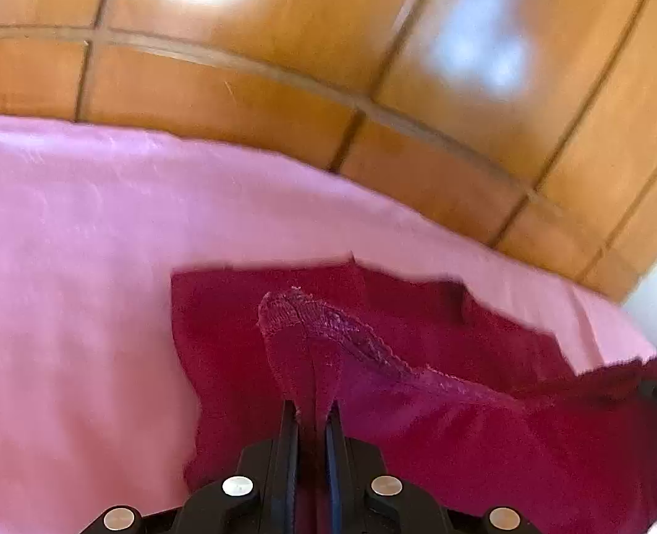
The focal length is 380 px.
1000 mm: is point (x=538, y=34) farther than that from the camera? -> No.
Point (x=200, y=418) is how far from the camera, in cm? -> About 18.5 cm.
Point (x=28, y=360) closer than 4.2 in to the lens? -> No.
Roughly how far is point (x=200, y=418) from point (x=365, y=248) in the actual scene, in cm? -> About 29.4 cm.
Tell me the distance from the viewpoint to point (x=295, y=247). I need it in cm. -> About 37.7 cm.
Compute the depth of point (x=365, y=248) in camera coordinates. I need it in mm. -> About 438 mm.
